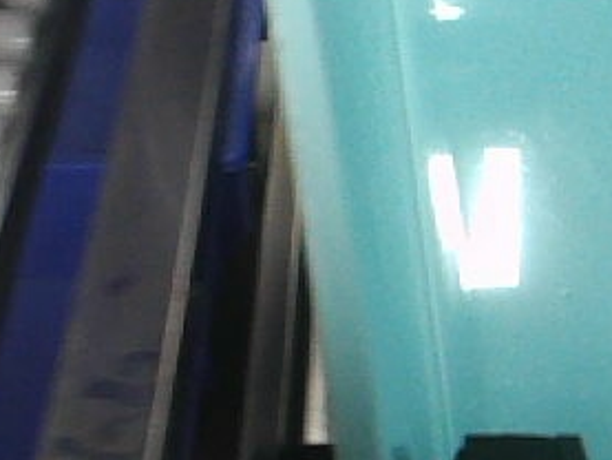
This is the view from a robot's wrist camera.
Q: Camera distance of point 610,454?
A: 174 millimeters.
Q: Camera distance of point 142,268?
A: 390 millimeters.
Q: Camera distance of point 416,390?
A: 130 millimeters.
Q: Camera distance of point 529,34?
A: 191 millimeters.
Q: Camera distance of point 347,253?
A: 98 millimeters.
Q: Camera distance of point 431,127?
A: 189 millimeters.
